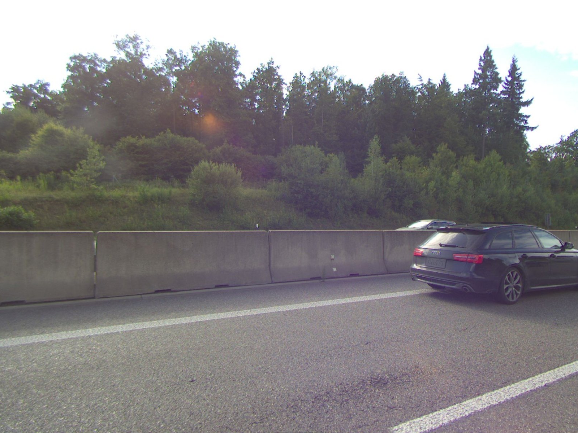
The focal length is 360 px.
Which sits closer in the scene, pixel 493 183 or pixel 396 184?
pixel 396 184

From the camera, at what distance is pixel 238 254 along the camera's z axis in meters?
8.00

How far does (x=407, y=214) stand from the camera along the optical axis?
4031cm

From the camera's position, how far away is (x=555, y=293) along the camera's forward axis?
7.11m

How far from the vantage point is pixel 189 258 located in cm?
751

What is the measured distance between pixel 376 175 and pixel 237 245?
32.9 metres

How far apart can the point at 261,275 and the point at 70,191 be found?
24427 millimetres

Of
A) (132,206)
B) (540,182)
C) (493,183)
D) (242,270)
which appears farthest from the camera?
(540,182)

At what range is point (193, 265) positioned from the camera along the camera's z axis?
24.8 ft

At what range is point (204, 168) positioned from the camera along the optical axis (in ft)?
99.4

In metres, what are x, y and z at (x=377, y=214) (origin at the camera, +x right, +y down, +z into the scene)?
(9.61, -0.26, 38.05)

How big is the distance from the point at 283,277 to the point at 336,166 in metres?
29.0

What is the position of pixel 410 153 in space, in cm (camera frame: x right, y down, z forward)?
(1888, -935, 5411)

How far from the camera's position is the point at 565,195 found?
61.2 metres

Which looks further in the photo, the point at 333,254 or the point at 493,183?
the point at 493,183

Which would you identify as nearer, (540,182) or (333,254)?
(333,254)

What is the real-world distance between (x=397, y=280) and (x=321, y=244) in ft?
6.72

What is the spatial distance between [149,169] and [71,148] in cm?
678

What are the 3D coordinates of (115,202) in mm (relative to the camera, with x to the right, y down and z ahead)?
(-13110, -1045, 27753)

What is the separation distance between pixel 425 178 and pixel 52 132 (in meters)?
42.3

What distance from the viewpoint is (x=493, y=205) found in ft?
154

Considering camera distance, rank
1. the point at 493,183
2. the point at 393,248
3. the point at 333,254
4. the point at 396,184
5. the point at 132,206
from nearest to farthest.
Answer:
1. the point at 333,254
2. the point at 393,248
3. the point at 132,206
4. the point at 396,184
5. the point at 493,183

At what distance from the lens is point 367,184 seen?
3763 centimetres
